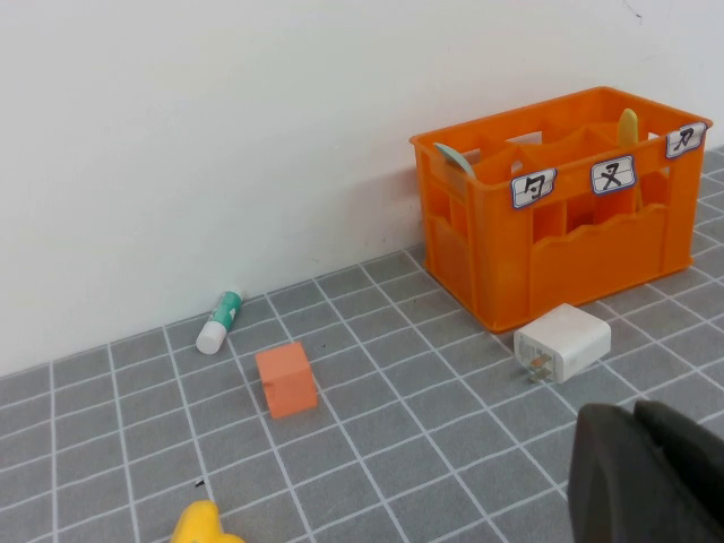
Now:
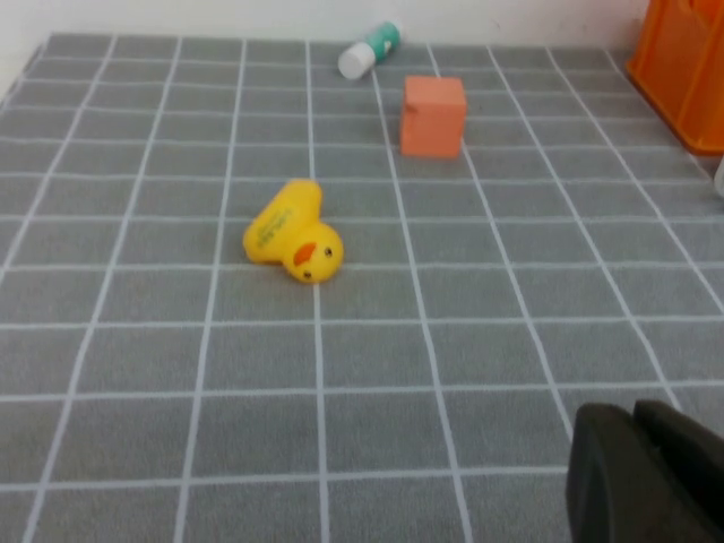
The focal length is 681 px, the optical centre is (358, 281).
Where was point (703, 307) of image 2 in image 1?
[536, 484]
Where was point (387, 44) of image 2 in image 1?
[232, 312]
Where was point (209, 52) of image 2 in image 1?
[81, 370]
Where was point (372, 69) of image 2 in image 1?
[226, 338]
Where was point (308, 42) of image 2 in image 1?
[165, 328]
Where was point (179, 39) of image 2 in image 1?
[50, 365]
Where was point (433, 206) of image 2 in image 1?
[311, 463]
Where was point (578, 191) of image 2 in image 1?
[419, 404]
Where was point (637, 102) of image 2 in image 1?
[442, 296]
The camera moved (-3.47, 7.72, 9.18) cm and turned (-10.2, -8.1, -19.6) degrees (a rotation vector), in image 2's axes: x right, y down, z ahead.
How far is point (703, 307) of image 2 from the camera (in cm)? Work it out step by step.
Match in image 1: (536, 484)
Lens distortion: small
Corrected for the turn = (536, 484) rotated by (10.2, 8.1, 19.6) degrees = (572, 428)
Shift in x = 572 - 703 = -131 px
Pixels from centre = 572 - 358 = 214 px
Depth = (focal length × move right - pixels from centre × move ahead) / shift = (681 × (-3.47) - 214 × 9.18) / (-131) = (-2363.07 - 1964.52) / (-131) = -4327.59 / (-131) = 33.0 cm
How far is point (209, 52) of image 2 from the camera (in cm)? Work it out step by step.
Match in image 1: (81, 370)
Lens distortion: small
Corrected for the turn = (81, 370) rotated by (10.2, 8.1, 19.6) degrees = (193, 171)
Shift in y = 171 - 52 = 119 px
Pixels from centre = 171 - 281 = -110 px
Depth = (focal length × move down - pixels from centre × move ahead) / shift = (681 × 7.72 - (-110) × 9.18) / 119 = (5257.32 - (-1009.8)) / 119 = 6267.12 / 119 = 52.7 cm
